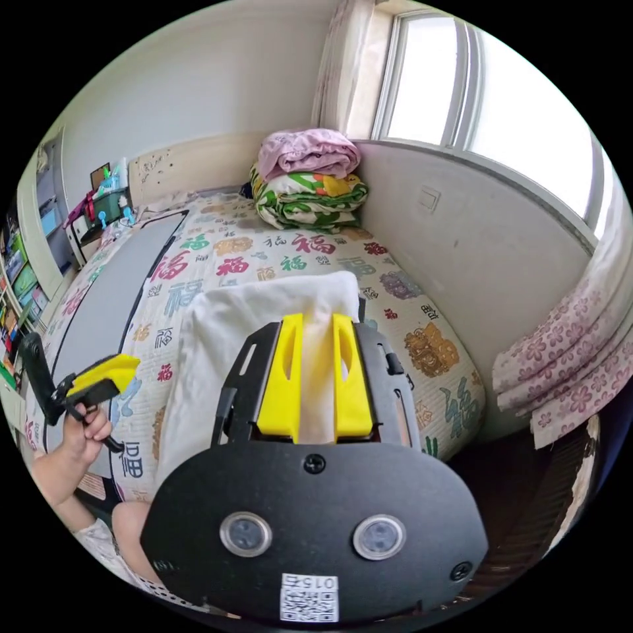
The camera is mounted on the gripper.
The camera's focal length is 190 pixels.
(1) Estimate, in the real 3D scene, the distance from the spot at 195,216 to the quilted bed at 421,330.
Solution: Approximately 75.8 in.
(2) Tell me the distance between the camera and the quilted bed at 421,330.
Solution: Approximately 28.2 in.
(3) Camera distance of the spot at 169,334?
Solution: Approximately 21.5 in.
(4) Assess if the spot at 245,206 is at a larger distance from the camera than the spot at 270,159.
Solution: Yep.
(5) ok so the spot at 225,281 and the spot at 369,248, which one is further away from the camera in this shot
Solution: The spot at 369,248.
